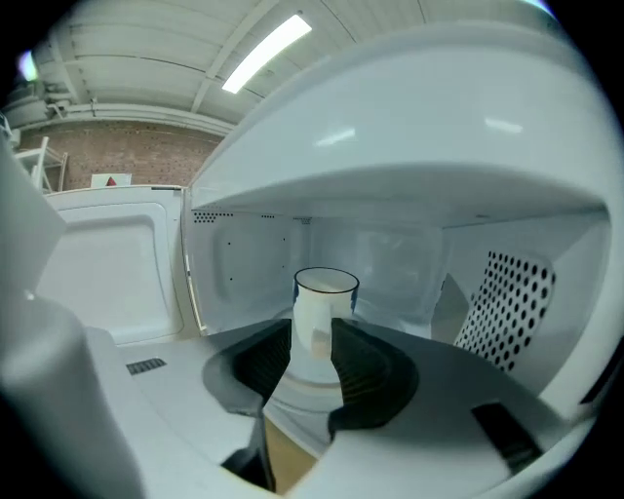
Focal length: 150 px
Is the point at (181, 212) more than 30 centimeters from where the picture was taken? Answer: no
